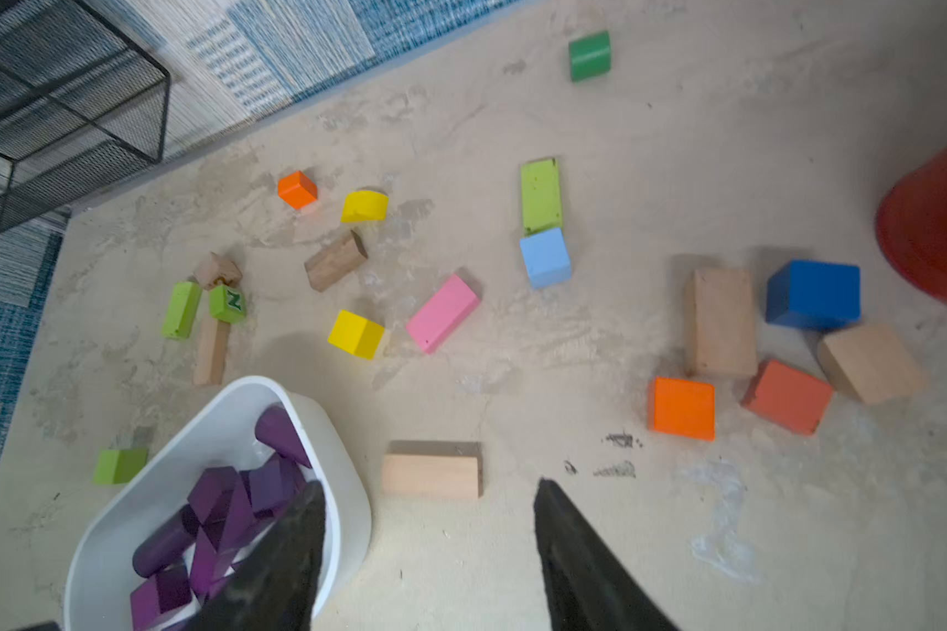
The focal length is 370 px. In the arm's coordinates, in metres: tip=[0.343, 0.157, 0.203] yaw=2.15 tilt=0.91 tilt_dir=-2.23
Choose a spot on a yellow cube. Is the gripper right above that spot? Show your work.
Yellow cube: at (358, 333)
Going straight down, the gripper lands at: (535, 477)
Gap right in the picture ≈ -0.132 m
Gap up in the picture ≈ 0.100 m
Picture right, in the arm's axes = (cos(yaw), sin(yaw)) = (cos(2.15), sin(2.15)) = (-0.547, 0.837)
Picture up, in the arm's axes = (-sin(yaw), cos(yaw)) = (-0.837, -0.547)
Move = gap right * picture right + gap up * picture up = -0.132 * (-0.547, 0.837) + 0.100 * (-0.837, -0.547) = (-0.011, -0.165) m
Goal = tip + move = (0.343, 0.157) + (-0.011, -0.165) = (0.332, -0.008) m
Distance to move = sqrt((-0.011)^2 + (-0.165)^2) = 0.165 m
Lined up (within 0.02 m)? 0.165 >= 0.02, so no
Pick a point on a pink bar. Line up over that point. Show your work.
Pink bar: at (453, 301)
Going straight down, the gripper lands at: (535, 477)
Gap right in the picture ≈ -0.052 m
Gap up in the picture ≈ 0.122 m
Picture right, in the arm's axes = (cos(yaw), sin(yaw)) = (cos(2.15), sin(2.15)) = (-0.547, 0.837)
Picture up, in the arm's axes = (-sin(yaw), cos(yaw)) = (-0.837, -0.547)
Move = gap right * picture right + gap up * picture up = -0.052 * (-0.547, 0.837) + 0.122 * (-0.837, -0.547) = (-0.074, -0.110) m
Goal = tip + move = (0.343, 0.157) + (-0.074, -0.110) = (0.269, 0.047) m
Distance to move = sqrt((-0.074)^2 + (-0.110)^2) = 0.133 m
Lined up before moving (within 0.02 m)? 0.133 >= 0.02, so no
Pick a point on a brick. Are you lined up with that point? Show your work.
Brick: at (787, 395)
Going straight down, the gripper lands at: (535, 477)
Gap right in the picture ≈ 0.147 m
Gap up in the picture ≈ 0.045 m
Picture right, in the arm's axes = (cos(yaw), sin(yaw)) = (cos(2.15), sin(2.15)) = (-0.547, 0.837)
Picture up, in the arm's axes = (-sin(yaw), cos(yaw)) = (-0.837, -0.547)
Move = gap right * picture right + gap up * picture up = 0.147 * (-0.547, 0.837) + 0.045 * (-0.837, -0.547) = (-0.118, 0.098) m
Goal = tip + move = (0.343, 0.157) + (-0.118, 0.098) = (0.225, 0.255) m
Distance to move = sqrt((-0.118)^2 + 0.098^2) = 0.153 m
Lined up (within 0.02 m)? 0.153 >= 0.02, so no
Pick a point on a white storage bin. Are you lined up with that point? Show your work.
White storage bin: at (214, 441)
Going straight down, the gripper lands at: (535, 477)
Gap right in the picture ≈ -0.270 m
Gap up in the picture ≈ 0.021 m
Picture right, in the arm's axes = (cos(yaw), sin(yaw)) = (cos(2.15), sin(2.15)) = (-0.547, 0.837)
Picture up, in the arm's axes = (-sin(yaw), cos(yaw)) = (-0.837, -0.547)
Move = gap right * picture right + gap up * picture up = -0.270 * (-0.547, 0.837) + 0.021 * (-0.837, -0.547) = (0.130, -0.237) m
Goal = tip + move = (0.343, 0.157) + (0.130, -0.237) = (0.473, -0.080) m
Distance to move = sqrt(0.130^2 + (-0.237)^2) = 0.270 m
Lined up (within 0.02 m)? 0.270 >= 0.02, so no
